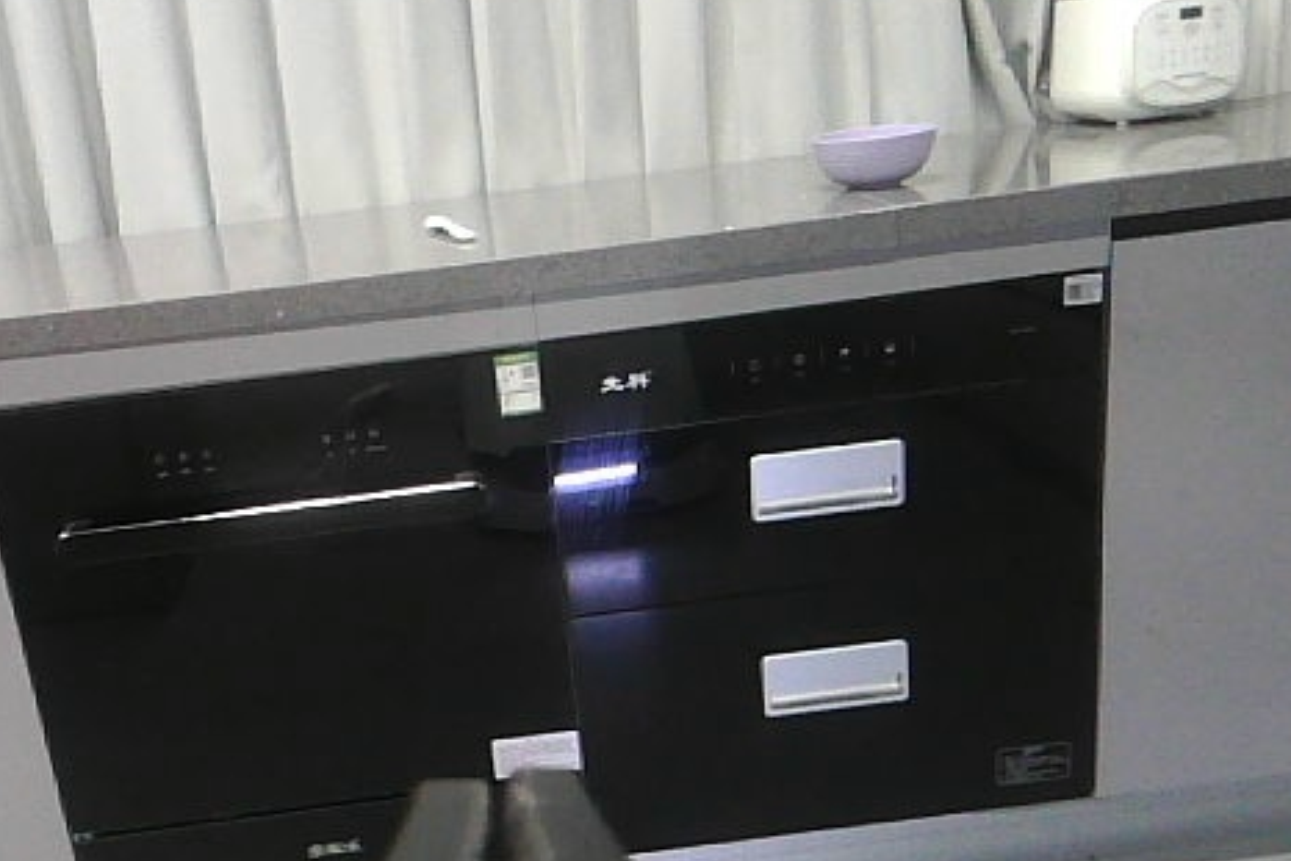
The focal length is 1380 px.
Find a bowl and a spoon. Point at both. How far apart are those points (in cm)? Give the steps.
Bowl: pixel (876, 153), depth ≈ 145.8 cm
Spoon: pixel (450, 231), depth ≈ 156.3 cm
Offset across the image ≈ 45.6 cm
Depth offset = 156.3 - 145.8 = 10.5 cm
Total distance = √(offset across the image² + depth offset²) = √(45.6² + 10.5²) = 46.8 cm
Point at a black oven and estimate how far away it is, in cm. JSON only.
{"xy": [272, 660], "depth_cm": 150.0}
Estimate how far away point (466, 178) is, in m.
1.919
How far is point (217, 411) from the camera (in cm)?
141.2
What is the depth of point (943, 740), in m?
1.584
